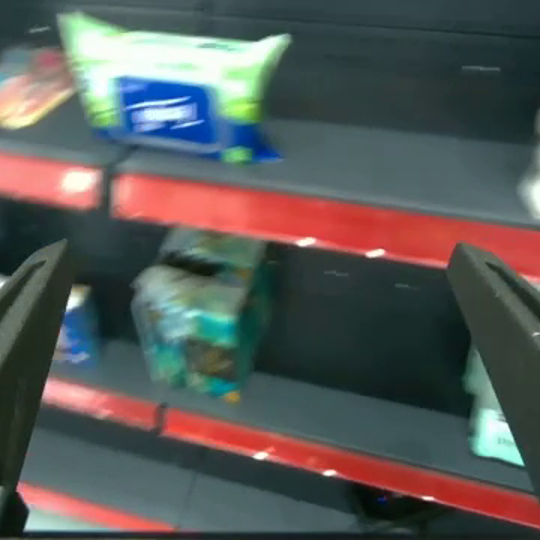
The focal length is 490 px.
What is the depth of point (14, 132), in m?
0.474
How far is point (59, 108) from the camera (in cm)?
50.9
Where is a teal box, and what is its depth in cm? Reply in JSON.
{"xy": [200, 306], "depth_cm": 58.2}
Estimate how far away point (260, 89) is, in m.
0.392
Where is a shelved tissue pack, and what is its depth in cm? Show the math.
Location: (173, 87)
Opposite edges: (162, 147), (174, 35)
Span in the image = √((174 − 162)² + (147 − 35)²) = 113 px
Actual span ≈ 9.3 cm
Distance = focal length × actual span / span in the image = 490 × 9.3 / 113 = 40.3 cm
